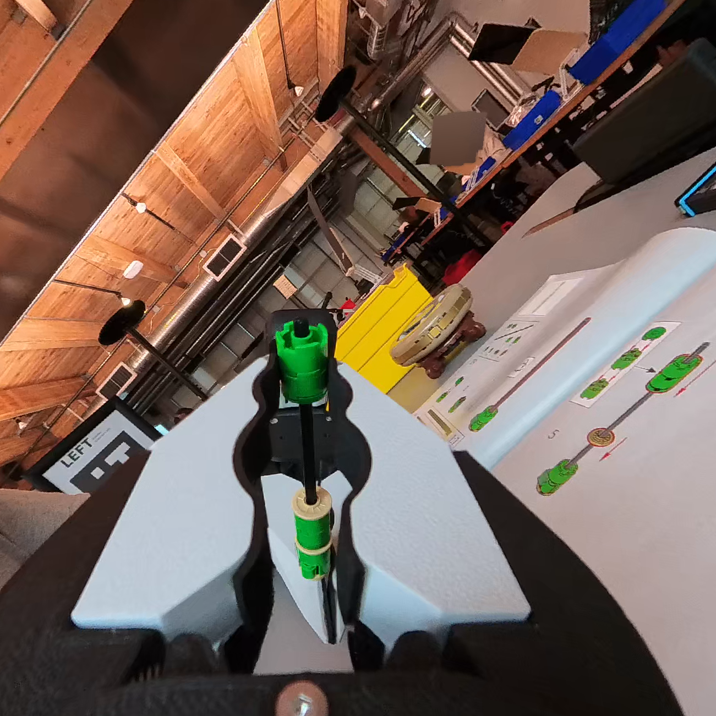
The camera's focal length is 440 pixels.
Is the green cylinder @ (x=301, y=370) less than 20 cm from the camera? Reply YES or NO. YES
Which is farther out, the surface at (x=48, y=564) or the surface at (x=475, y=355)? surface at (x=475, y=355)
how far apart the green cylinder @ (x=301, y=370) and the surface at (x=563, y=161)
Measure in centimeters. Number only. 350.9
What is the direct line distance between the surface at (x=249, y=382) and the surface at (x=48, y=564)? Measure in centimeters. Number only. 6.2
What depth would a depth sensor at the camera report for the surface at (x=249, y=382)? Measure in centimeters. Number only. 11.6
